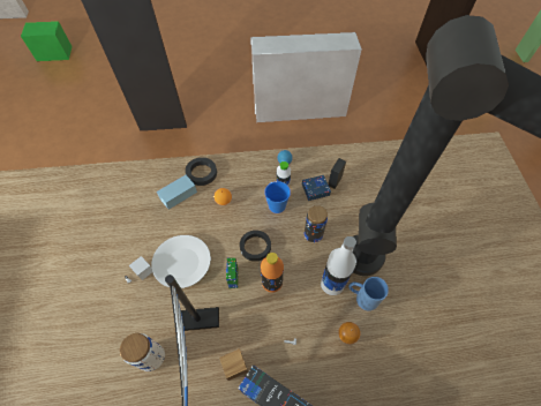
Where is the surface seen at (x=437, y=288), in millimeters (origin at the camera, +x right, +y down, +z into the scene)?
(536, 276, 1117)

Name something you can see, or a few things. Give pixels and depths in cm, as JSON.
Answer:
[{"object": "block", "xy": [177, 192], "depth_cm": 127.3}, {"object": "bottle", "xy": [339, 268], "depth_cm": 94.7}, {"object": "box", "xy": [283, 403], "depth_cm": 81.5}]

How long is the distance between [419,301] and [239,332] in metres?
0.565

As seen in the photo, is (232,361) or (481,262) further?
(481,262)

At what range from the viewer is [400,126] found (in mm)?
2594

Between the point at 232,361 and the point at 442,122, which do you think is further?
the point at 232,361

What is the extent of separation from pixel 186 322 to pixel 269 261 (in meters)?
0.324

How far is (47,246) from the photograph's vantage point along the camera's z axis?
47.78 inches

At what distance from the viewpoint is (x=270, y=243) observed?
1184 millimetres

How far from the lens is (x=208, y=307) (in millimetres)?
1096

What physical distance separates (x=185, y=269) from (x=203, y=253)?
7.6 centimetres

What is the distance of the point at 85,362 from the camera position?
1.016 metres

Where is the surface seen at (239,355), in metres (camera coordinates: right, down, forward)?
(-0.084, 0.416, 0.964)

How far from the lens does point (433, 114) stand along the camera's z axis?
2.016ft

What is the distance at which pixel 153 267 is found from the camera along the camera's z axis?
3.764ft

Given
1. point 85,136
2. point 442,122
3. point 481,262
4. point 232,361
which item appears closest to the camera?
point 442,122

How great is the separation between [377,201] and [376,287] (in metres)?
0.336

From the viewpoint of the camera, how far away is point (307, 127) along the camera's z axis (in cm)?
258.8
